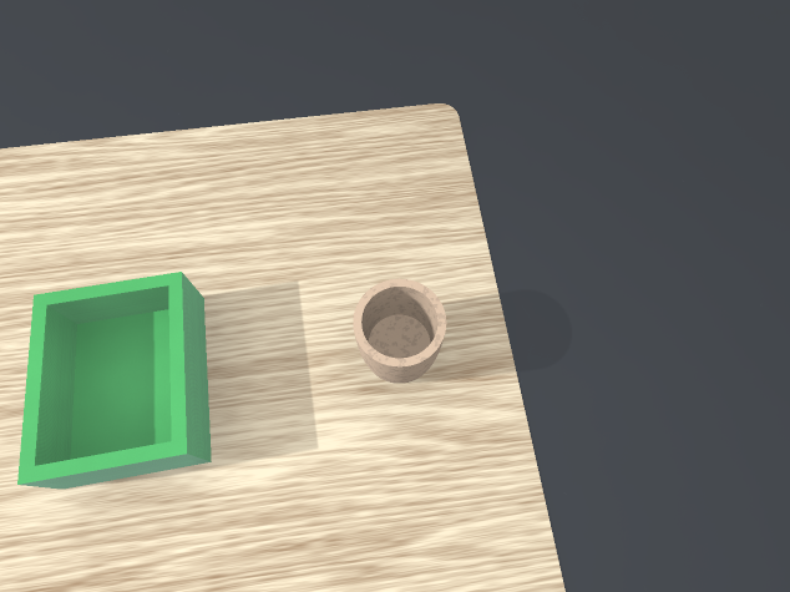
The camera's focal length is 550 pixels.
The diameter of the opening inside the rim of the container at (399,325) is 4cm.
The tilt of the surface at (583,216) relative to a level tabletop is 0°.
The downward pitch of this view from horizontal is 67°.
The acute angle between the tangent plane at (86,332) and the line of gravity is 90°.
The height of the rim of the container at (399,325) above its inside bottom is 4cm.
